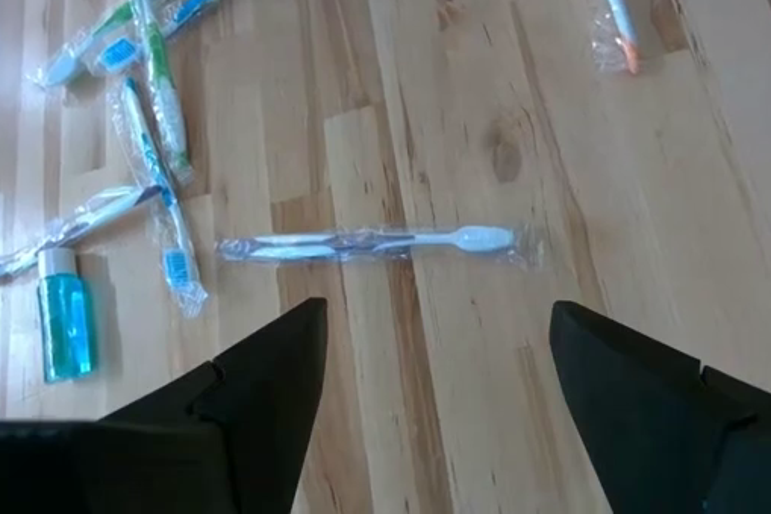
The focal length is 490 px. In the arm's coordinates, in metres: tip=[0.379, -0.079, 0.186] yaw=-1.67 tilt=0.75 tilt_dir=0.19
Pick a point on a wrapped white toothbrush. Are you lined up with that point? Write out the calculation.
Wrapped white toothbrush: at (367, 244)
Spot straight below the gripper: (499, 389)
Offset right in the image ≈ -0.071 m
Offset up in the image ≈ 0.085 m
Image right, in the arm's axes = (cos(yaw), sin(yaw)) = (cos(-1.67), sin(-1.67)) = (-0.099, -0.995)
Image up, in the arm's axes = (-sin(yaw), cos(yaw)) = (0.995, -0.099)
Move = offset right * image right + offset up * image up = -0.071 * (-0.099, -0.995) + 0.085 * (0.995, -0.099) = (0.092, 0.062) m
Target = tip + move = (0.379, -0.079) + (0.092, 0.062) = (0.471, -0.017) m
Length of the move = sqrt(0.092^2 + 0.062^2) = 0.111 m
Lined up (within 0.02 m)? 0.111 >= 0.02, so no
